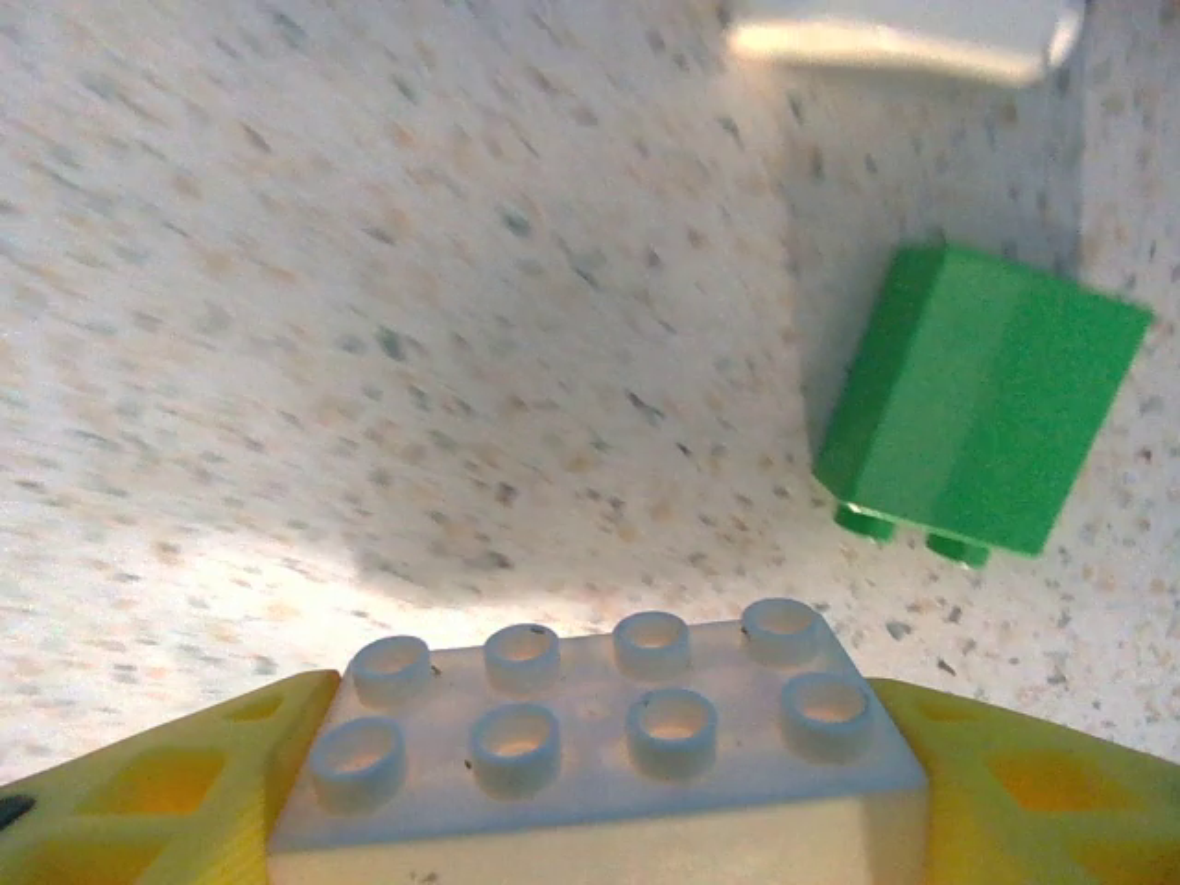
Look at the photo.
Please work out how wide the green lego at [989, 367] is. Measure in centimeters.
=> About 3.4 cm.
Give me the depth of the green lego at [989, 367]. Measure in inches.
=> The camera is 3.9 in from the green lego at [989, 367].
